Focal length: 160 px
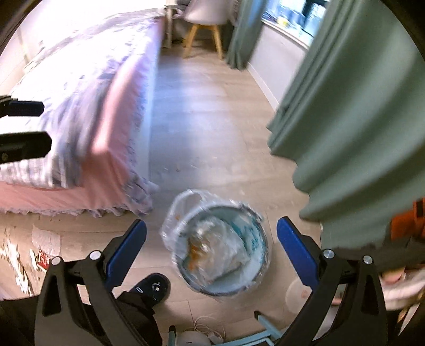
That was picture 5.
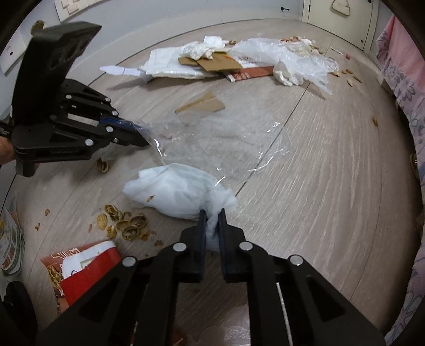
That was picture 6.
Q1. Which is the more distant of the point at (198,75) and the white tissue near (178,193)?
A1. The point at (198,75)

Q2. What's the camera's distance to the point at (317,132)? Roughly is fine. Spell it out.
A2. Seventeen centimetres

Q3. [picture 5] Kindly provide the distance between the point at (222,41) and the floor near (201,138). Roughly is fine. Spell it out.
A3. One hundred thirty-one centimetres

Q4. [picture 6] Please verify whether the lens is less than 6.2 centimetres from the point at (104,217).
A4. No

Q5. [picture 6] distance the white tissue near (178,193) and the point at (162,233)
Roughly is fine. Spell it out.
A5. Four centimetres

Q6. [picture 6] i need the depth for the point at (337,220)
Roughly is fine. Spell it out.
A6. Twelve centimetres

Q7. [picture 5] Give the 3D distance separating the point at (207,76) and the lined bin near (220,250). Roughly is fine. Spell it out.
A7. One hundred twenty-nine centimetres

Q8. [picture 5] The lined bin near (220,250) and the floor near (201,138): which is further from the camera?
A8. The floor

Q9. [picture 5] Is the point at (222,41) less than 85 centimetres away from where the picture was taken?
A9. No

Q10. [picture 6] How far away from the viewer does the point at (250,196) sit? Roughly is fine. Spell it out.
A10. Fourteen centimetres

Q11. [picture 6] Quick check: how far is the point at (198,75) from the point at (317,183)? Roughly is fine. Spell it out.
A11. Twenty-three centimetres

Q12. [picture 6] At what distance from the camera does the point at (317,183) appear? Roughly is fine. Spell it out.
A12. Fourteen centimetres

